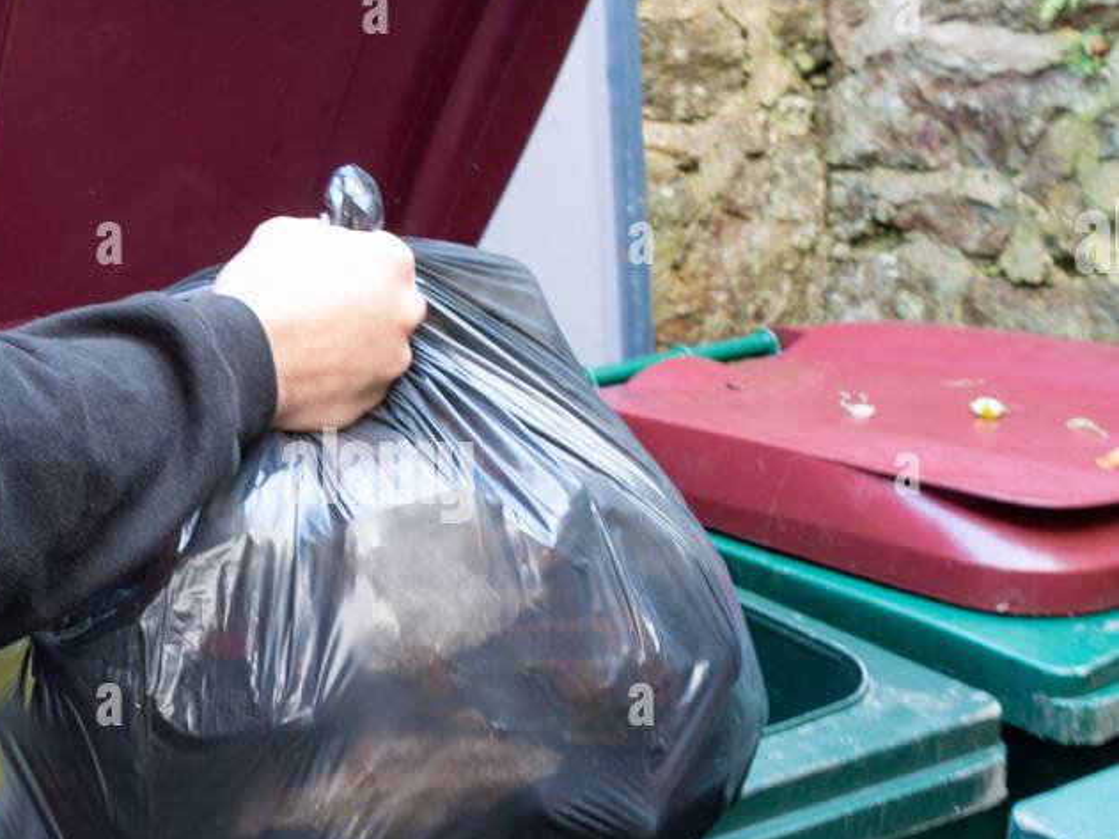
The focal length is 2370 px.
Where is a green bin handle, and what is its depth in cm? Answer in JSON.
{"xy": [703, 350], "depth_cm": 197.5}
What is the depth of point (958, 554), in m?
1.497
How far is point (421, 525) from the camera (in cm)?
115.9
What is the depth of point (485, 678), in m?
1.147
